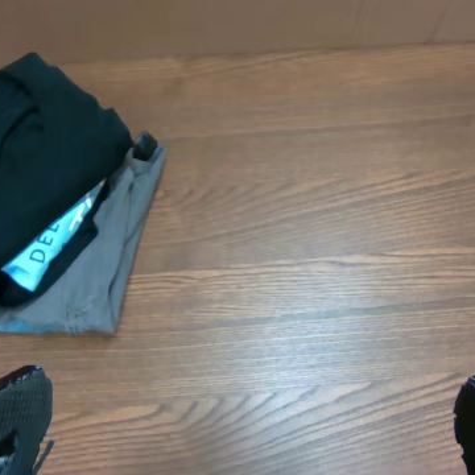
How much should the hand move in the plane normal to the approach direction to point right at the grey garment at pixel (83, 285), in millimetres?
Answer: Left by 188 millimetres and down by 179 millimetres
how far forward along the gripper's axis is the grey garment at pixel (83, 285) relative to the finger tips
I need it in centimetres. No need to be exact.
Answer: About 33 centimetres
